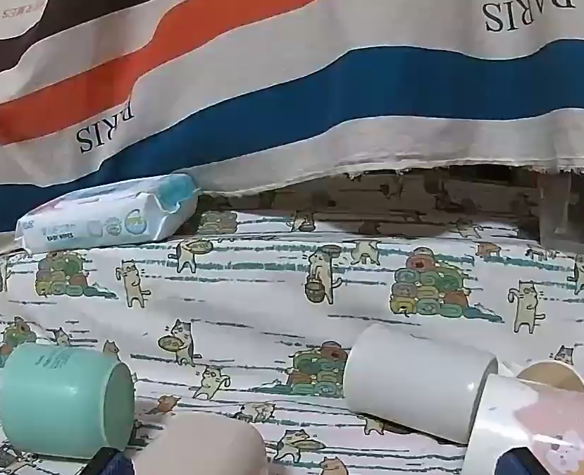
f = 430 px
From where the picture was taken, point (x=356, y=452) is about 29.9 centimetres away.
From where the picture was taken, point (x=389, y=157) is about 35.7 centimetres away.
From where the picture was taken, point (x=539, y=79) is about 34.0 centimetres away.
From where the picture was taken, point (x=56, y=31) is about 45.2 centimetres away.
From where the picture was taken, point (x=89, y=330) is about 44.5 centimetres away.
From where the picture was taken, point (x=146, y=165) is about 52.2 centimetres away.
